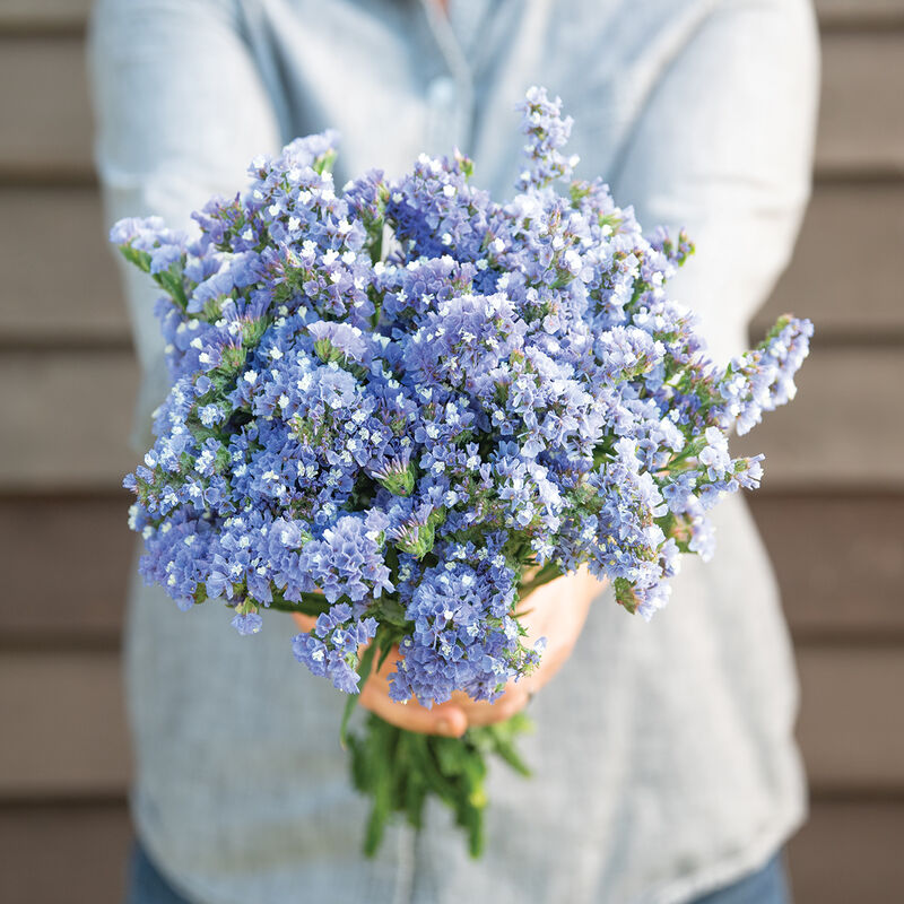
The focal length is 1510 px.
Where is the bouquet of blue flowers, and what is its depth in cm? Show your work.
Location: (428, 427)
Endpoints: (135, 529), (796, 320)
Span in pixels = sqrt((796 - 135)^2 + (529 - 320)^2) = 693 px
Actual span: about 27.0 cm
Distance from the camera = focal length * actual span / span in pixels = 1510 * 27.0 / 693 = 58.8 cm
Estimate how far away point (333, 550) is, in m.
0.557
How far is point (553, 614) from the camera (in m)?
0.701
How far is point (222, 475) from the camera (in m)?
0.592
